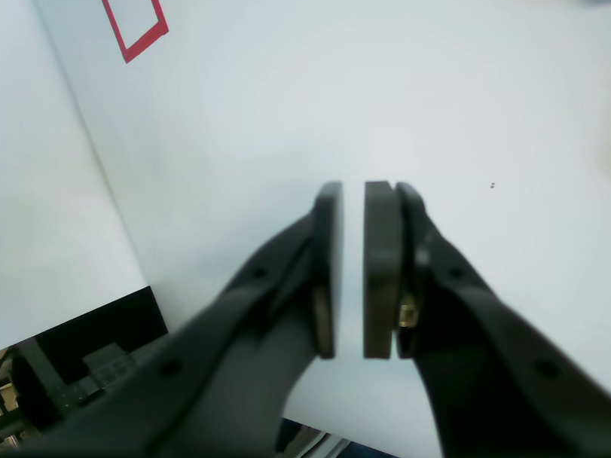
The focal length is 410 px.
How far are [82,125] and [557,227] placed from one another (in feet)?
1.681

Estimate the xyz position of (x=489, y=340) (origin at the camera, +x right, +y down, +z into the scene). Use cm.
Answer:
(3.1, 1.9, 6.4)

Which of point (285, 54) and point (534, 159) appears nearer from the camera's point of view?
point (534, 159)

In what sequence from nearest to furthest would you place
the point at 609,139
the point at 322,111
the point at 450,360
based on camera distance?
the point at 450,360, the point at 609,139, the point at 322,111

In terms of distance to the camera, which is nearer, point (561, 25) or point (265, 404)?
point (265, 404)

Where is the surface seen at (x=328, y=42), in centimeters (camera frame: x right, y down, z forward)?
(1.4, -10.5, 23.2)

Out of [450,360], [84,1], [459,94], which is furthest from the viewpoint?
[84,1]

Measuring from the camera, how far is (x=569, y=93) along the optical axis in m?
0.149

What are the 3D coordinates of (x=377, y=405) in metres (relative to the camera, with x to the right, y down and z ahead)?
(0.056, 0.136, 0.308)

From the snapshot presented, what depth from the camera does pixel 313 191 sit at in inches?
11.03

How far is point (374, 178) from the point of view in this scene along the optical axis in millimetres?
238

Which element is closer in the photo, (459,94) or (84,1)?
(459,94)

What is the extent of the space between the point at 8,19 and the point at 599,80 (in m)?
0.556

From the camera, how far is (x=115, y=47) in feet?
1.328

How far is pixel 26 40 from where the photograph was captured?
48.0 cm

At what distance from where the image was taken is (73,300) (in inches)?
19.92

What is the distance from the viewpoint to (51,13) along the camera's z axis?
472 mm

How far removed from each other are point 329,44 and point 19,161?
398 millimetres

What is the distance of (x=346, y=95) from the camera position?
0.235m

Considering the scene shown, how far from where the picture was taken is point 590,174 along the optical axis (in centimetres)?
15.1

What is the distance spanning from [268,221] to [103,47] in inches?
9.82

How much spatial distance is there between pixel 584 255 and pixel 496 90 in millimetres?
82

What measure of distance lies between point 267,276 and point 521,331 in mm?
49
